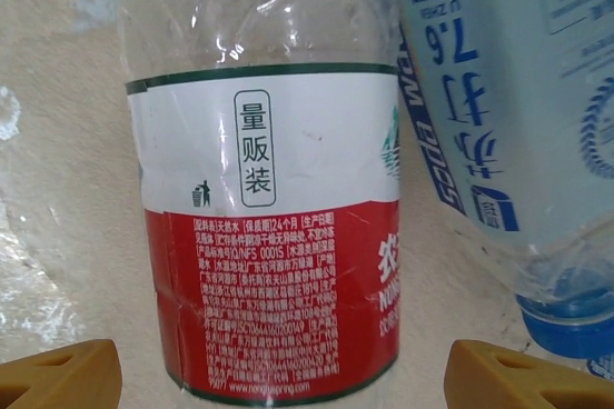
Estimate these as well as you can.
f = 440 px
Operator: Give me the fingertip distance to the red-labelled bottle at pixel (x=261, y=272). Reply in plain English.
Robot: That's about 2.5 centimeters.
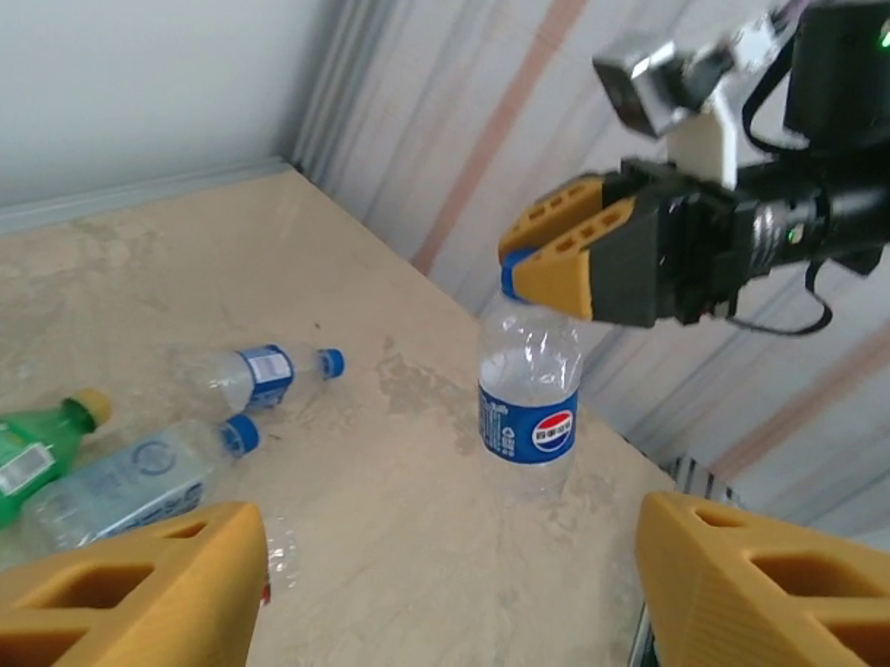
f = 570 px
Operator: Give me the fingertip distance to the blue label at pixel (x=531, y=404). Reply in plain English.
Robot: That's about 21.2 centimeters.
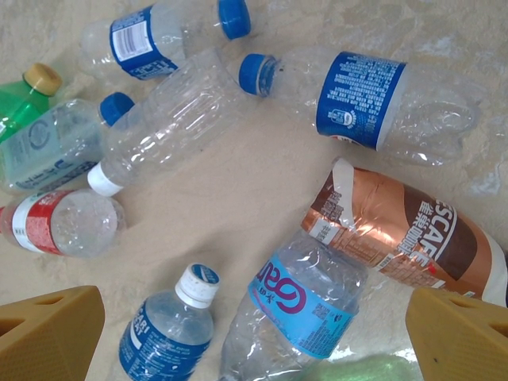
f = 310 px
Operator: Give me the fingertip distance to the copper-labelled bottle at pixel (x=397, y=230). Reply in plain English.
Robot: That's about 11.2 centimeters.
